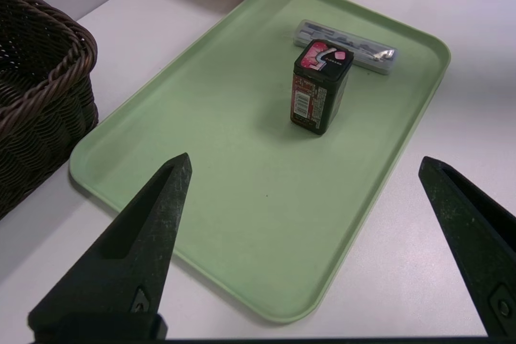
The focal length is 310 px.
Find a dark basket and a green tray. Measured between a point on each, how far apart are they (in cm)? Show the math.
Dark basket: at (37, 116), depth ≈ 23.0 cm
Green tray: at (286, 184), depth ≈ 29.5 cm
Offset in the image plane ≈ 19.6 cm
Depth offset = 29.5 - 23.0 = 6.5 cm
Total distance = √(offset in the image plane² + depth offset²) = √(19.6² + 6.5²) = 20.6 cm
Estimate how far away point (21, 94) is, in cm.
32.6
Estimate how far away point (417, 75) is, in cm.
36.6
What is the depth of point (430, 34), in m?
0.38
